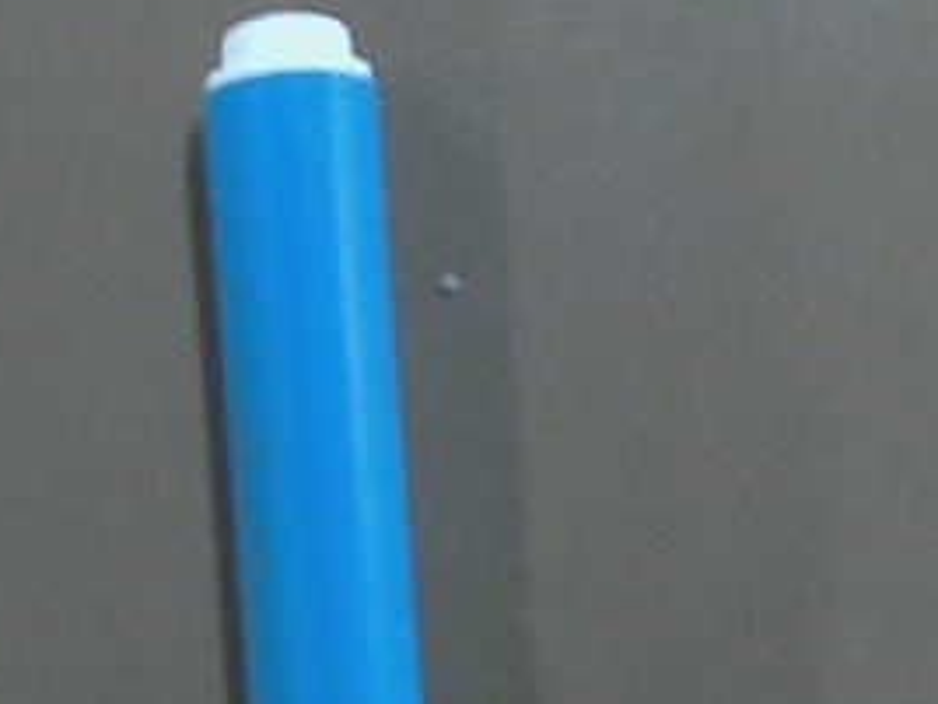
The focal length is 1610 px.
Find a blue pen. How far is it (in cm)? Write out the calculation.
Pixel: (295, 155)
Edges: (242, 614), (409, 602)
Span in the image = sqrt((409 - 242)**2 + (614 - 602)**2) = 167 px
True span ~ 1.5 cm
Depth = focal length * true span / span in the image = 1610 * 1.5 / 167 = 14.5 cm
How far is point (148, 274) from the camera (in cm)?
15.4
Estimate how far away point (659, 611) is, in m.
0.152
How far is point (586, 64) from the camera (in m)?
0.154
